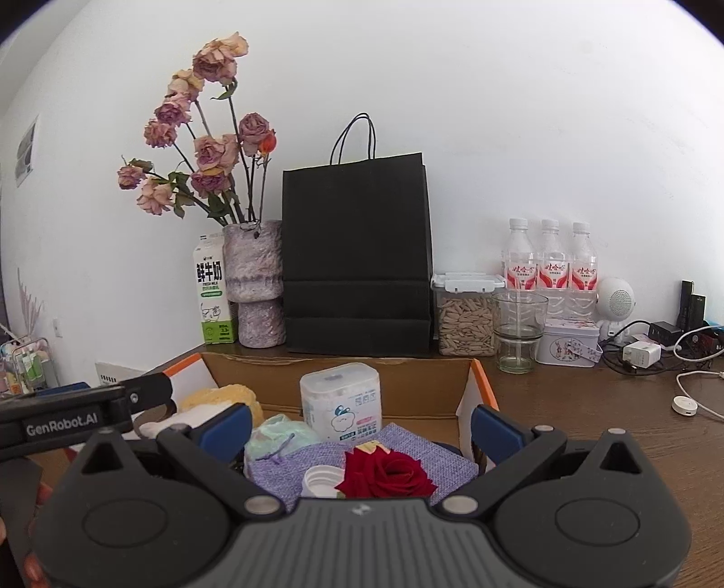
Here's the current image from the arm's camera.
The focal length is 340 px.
Depth to the shared black bag seen at 358,258, please. Reply in plain English. -> The z-distance from the camera to the shared black bag seen at 358,258 is 20.9 inches.
For this image, determine the depth of the spot at pixel 332,140. Reply in plain English. -> The spot at pixel 332,140 lies at roughly 23.2 inches from the camera.
Nearer to camera: the spot at pixel 240,225, or the spot at pixel 148,155? Reply in plain English. -> Between the spot at pixel 240,225 and the spot at pixel 148,155, the one more in the foreground is the spot at pixel 240,225.
How far is the spot at pixel 483,222 to the shared black bag seen at 358,258? Reply in plain English. -> The 3D distance between the spot at pixel 483,222 and the shared black bag seen at 358,258 comes to 9.5 inches.
what depth is the spot at pixel 483,222 at
Reply in plain English. -> The camera sees the spot at pixel 483,222 at a depth of 22.1 inches.
At what distance from the camera does the spot at pixel 371,304 appear? Reply in plain English. -> Along the camera's viewing axis, the spot at pixel 371,304 is 21.3 inches out.
Compare the spot at pixel 532,397 with the spot at pixel 360,487: which one is closer to the camera? Reply in plain English. -> In the depth comparison of the spot at pixel 532,397 and the spot at pixel 360,487, the closer one is the spot at pixel 360,487.
